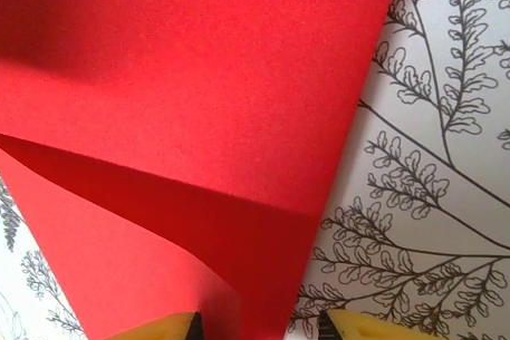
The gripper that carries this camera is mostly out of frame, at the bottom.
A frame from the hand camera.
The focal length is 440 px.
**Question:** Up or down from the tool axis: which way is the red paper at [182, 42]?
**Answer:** up

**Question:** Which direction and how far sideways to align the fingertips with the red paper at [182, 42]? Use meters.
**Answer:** 0.019 m to the left

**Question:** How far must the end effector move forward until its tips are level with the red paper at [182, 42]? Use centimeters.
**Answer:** 4.1 cm

